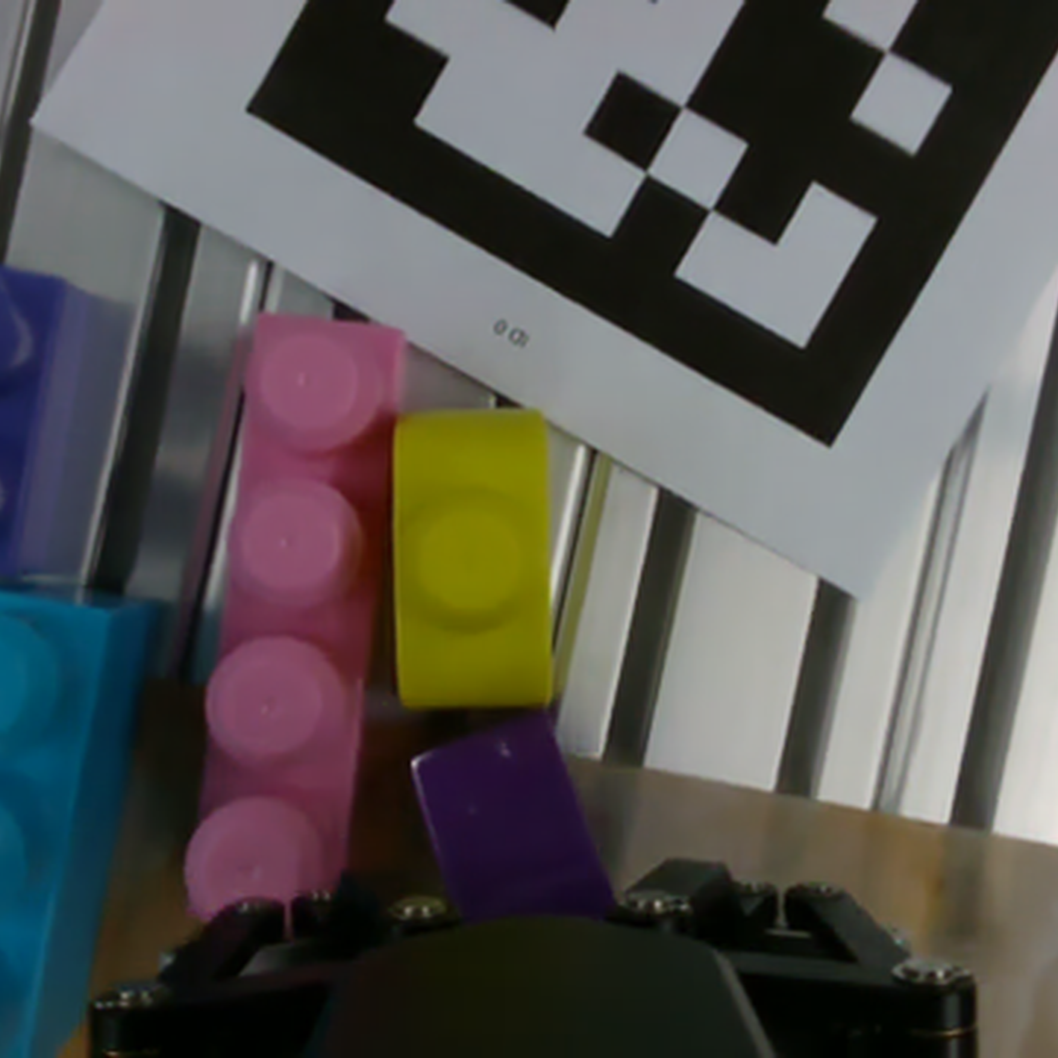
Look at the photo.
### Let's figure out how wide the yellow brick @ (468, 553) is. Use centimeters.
3.0 cm or so.

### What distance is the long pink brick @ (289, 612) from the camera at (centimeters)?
Roughly 26.5 cm.

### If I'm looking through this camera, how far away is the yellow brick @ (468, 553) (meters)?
Somewhere near 0.244 m.

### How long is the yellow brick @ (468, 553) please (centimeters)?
I'd say 6.0 cm.

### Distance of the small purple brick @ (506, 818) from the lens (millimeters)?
Roughly 265 mm.

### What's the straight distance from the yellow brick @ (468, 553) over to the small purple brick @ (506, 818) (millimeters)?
I get 57 mm.

